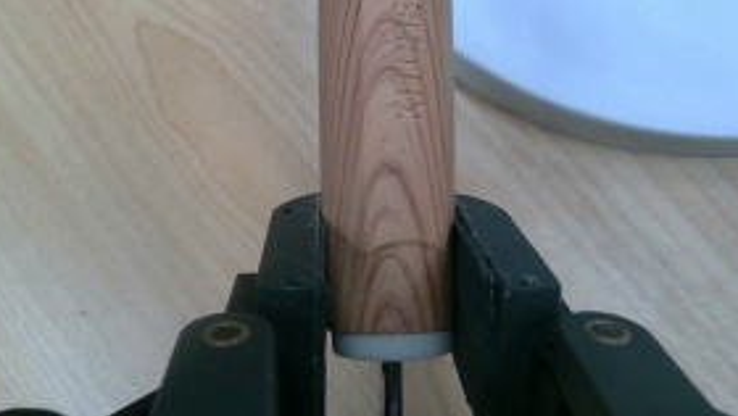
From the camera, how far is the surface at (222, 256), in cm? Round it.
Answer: 15 cm
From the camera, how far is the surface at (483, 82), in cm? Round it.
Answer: 15 cm
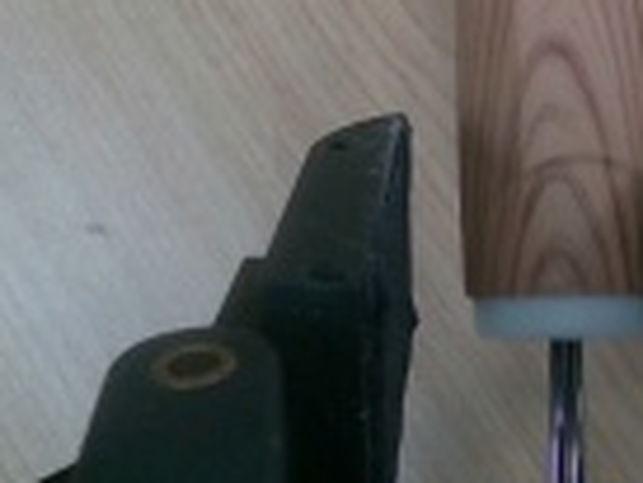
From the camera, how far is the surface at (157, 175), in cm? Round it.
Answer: 14 cm
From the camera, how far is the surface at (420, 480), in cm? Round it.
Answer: 13 cm
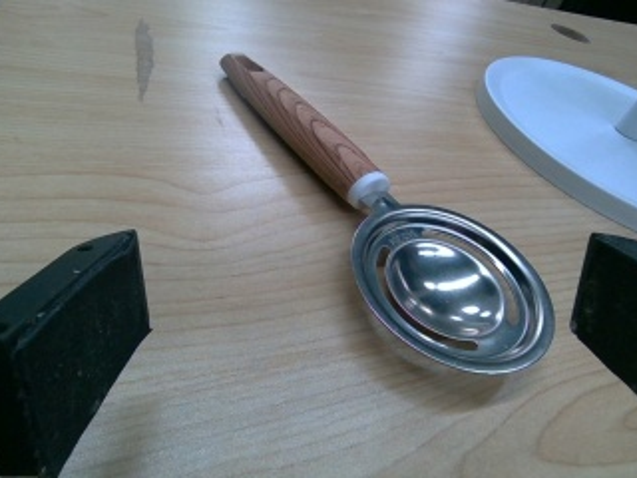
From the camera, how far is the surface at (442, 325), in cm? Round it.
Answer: 14 cm
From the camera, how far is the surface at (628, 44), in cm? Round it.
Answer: 54 cm
